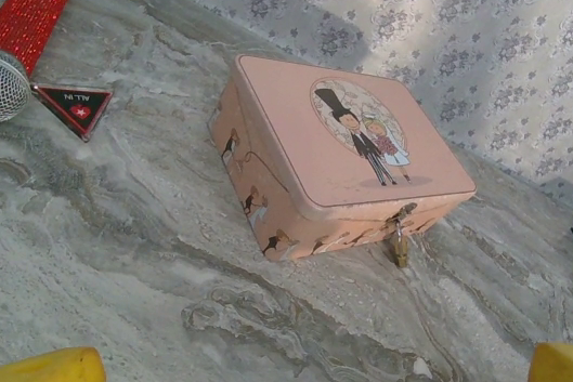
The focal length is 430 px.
Q1. Would you say the pink picture tin at x=336, y=156 is wider than 50 centimetres? Return JSON.
A1. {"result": false}

Q2. How far is the red glitter microphone at x=22, y=30 from me, looking through this camera in centimetres? Return JSON.
A2. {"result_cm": 34.5}

Q3. I need to know which is nearer the camera, the small dark triangular tag at x=74, y=106 or the tiny brass padlock at x=400, y=247. Return JSON.
A3. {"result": "small dark triangular tag"}

